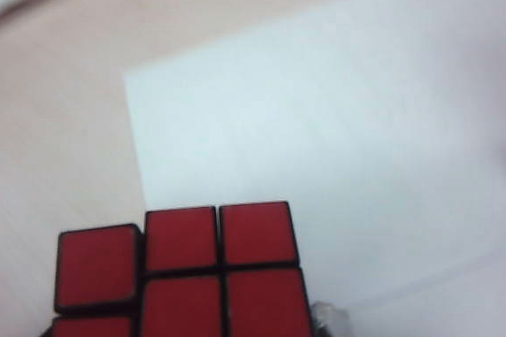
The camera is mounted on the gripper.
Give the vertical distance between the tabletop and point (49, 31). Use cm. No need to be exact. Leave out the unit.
0
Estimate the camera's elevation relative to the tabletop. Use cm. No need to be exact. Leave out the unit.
16
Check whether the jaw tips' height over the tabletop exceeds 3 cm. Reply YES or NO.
YES
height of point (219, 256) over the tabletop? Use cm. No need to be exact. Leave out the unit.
7
